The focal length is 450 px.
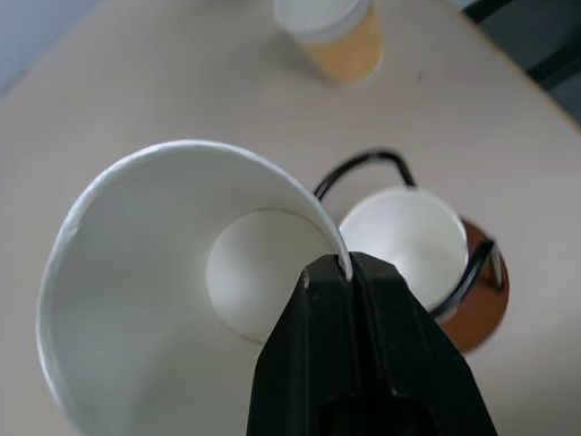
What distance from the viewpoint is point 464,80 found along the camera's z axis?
345 mm

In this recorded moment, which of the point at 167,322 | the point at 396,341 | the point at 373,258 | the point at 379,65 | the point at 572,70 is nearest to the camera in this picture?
the point at 396,341

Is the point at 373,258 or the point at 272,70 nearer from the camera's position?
the point at 373,258

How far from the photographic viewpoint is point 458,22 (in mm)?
364

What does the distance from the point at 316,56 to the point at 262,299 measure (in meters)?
0.251

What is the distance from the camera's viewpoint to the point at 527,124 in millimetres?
315

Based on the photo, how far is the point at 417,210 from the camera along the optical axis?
0.237 metres

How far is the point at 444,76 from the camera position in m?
0.353

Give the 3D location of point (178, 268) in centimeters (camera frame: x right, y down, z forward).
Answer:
(-3.6, 1.6, 14.1)

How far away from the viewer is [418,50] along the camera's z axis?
37.0cm

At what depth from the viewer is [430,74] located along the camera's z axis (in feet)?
1.177

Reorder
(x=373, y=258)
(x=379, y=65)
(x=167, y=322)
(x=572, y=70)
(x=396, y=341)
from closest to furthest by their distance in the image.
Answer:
(x=396, y=341) → (x=373, y=258) → (x=167, y=322) → (x=379, y=65) → (x=572, y=70)

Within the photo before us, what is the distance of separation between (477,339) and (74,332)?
248mm

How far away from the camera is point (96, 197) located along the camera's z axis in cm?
9.1

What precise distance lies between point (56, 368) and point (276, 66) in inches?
14.93

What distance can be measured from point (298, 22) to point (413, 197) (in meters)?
0.171

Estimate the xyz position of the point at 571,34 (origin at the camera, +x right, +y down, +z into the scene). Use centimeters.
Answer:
(61.8, -40.5, 97.5)

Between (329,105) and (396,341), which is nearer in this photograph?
(396,341)

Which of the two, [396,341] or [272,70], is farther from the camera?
[272,70]

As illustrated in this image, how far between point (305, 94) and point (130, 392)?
341 millimetres

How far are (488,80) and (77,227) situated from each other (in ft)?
1.085

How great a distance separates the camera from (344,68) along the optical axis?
361 millimetres

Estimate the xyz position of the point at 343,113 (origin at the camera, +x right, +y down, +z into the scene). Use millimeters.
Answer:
(45, -88, 380)
